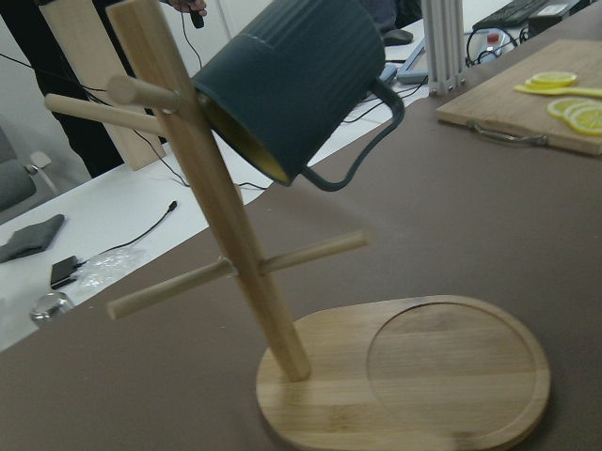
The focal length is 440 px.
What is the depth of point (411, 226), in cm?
48.2
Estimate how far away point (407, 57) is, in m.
1.269
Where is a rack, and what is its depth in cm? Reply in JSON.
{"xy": [403, 375], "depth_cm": 33.2}
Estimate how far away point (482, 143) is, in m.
0.583
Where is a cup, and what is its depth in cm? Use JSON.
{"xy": [293, 85], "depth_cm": 23.4}
